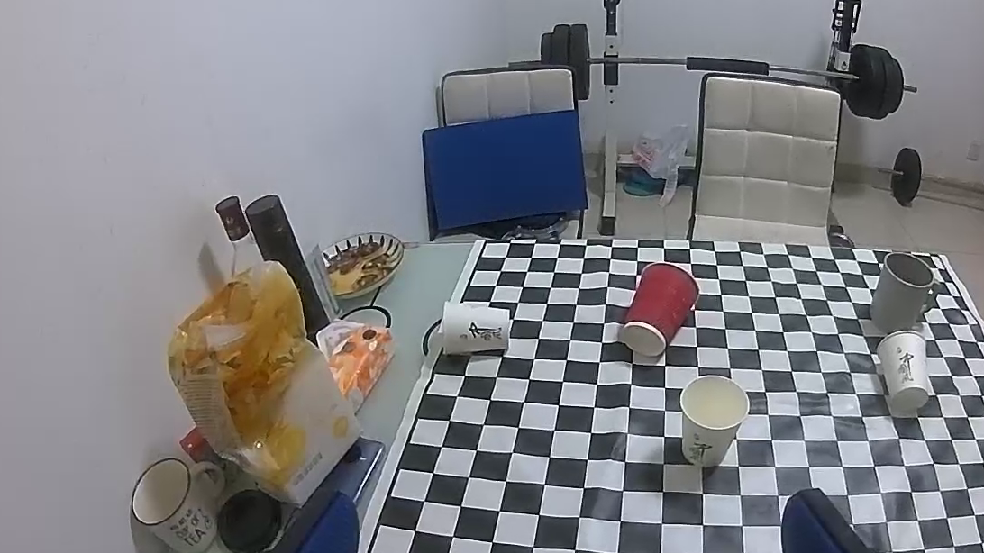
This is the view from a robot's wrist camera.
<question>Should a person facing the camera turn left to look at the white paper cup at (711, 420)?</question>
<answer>Yes</answer>
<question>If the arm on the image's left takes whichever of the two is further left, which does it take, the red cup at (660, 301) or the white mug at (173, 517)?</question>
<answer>The white mug</answer>
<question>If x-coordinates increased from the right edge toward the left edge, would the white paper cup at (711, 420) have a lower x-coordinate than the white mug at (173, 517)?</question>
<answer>Yes</answer>
